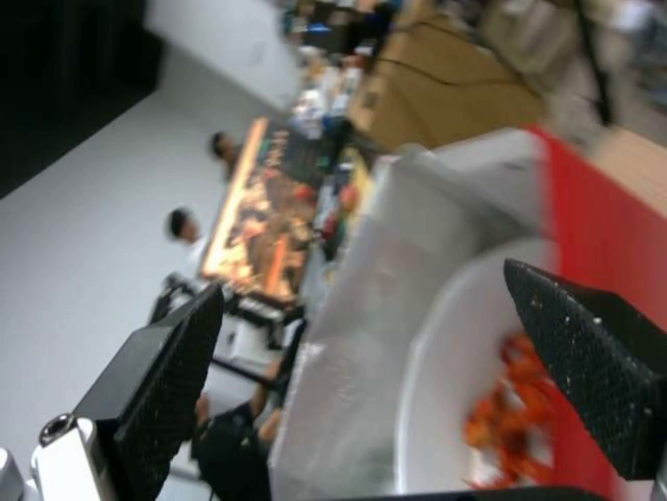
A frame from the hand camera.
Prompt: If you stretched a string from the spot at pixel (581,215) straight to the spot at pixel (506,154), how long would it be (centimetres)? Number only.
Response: 5

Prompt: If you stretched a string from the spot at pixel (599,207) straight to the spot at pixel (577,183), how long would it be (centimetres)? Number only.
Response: 2

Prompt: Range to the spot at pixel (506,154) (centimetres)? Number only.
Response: 21

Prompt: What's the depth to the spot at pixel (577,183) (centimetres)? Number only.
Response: 17

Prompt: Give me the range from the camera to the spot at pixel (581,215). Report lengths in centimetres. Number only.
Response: 17

